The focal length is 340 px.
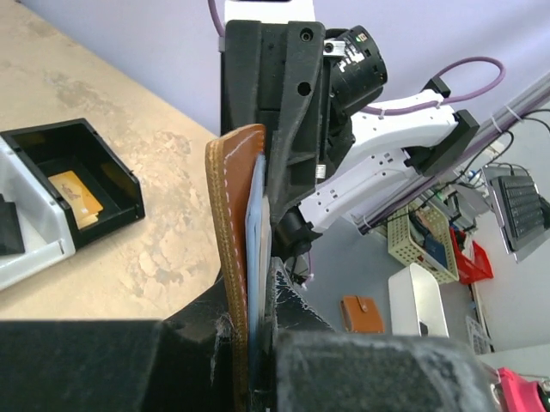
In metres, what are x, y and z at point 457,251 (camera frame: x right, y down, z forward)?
(1.489, 0.359, 2.772)

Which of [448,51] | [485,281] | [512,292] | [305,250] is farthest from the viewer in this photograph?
[485,281]

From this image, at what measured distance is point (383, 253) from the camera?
0.940 meters

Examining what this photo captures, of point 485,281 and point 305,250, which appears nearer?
point 305,250

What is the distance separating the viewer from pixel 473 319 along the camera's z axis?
8.669ft

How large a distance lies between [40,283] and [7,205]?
125 mm

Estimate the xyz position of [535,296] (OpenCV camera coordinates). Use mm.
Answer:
(1895, 648, 2441)

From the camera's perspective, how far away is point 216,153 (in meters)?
0.072

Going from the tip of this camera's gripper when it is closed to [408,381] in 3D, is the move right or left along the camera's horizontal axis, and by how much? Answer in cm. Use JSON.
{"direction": "right", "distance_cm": 2.0}

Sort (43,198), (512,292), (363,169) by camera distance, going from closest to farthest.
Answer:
(43,198) < (363,169) < (512,292)

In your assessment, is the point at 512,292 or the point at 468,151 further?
the point at 512,292

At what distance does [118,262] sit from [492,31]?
777 mm

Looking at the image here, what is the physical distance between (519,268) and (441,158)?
282.0 cm

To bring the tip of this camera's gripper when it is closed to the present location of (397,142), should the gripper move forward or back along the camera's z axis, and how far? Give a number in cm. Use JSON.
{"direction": "forward", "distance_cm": 28.8}

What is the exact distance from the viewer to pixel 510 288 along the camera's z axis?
2.646 meters

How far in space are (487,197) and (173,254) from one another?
74.8cm

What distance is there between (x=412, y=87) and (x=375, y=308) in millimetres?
494

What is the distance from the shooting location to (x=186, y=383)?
0.134 feet

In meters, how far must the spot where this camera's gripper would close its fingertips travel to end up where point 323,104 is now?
0.122

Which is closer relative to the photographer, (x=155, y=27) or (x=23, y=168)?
(x=23, y=168)

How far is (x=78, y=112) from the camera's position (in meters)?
0.629

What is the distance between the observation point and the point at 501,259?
9.354 ft

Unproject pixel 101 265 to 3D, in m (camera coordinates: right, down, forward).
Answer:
(-0.266, 0.085, 0.497)

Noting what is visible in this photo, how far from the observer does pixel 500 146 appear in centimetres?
73.2

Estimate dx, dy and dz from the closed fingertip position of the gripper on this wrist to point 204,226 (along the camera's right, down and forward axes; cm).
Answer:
(-13.8, 0.9, 50.1)

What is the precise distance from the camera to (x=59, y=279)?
1.491 ft

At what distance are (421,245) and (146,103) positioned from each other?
825 millimetres
